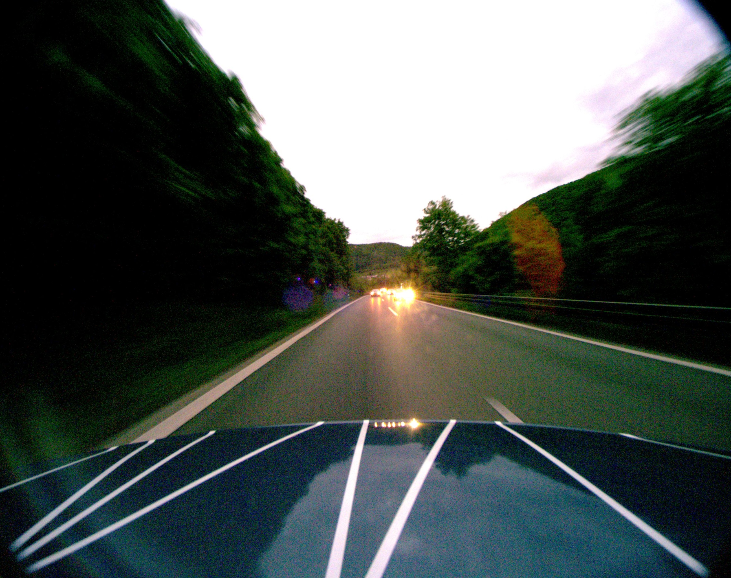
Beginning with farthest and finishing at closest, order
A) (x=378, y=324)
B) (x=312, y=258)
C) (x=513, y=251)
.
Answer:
(x=312, y=258) → (x=513, y=251) → (x=378, y=324)

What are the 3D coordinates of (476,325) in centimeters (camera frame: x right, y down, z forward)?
(463, 141, 1083)

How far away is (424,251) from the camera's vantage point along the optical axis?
41.0 metres

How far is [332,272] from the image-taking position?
50.3m

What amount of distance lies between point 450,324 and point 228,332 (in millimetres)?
8709

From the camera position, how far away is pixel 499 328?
996 centimetres

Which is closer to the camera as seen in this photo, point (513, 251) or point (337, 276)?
point (513, 251)

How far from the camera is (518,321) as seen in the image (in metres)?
10.8

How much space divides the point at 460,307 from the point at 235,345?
14.5 meters

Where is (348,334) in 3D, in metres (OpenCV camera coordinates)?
(-0.68, 1.58, 9.52)

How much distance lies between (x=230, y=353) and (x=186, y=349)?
1.32m

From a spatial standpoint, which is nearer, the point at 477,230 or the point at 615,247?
the point at 615,247

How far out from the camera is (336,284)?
174ft

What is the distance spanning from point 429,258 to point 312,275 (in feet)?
64.8

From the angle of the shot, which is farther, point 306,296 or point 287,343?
point 306,296

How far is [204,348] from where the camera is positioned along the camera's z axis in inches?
250

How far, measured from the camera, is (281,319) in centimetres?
1328

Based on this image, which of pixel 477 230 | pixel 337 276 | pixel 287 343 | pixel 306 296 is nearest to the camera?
pixel 287 343

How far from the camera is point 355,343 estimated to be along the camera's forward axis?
791cm

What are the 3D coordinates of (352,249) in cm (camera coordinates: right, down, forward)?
(-381, -1132, 6821)

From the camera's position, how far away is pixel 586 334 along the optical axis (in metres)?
7.71

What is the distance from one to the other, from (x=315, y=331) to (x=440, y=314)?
27.2ft

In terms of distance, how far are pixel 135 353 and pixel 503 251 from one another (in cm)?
2394
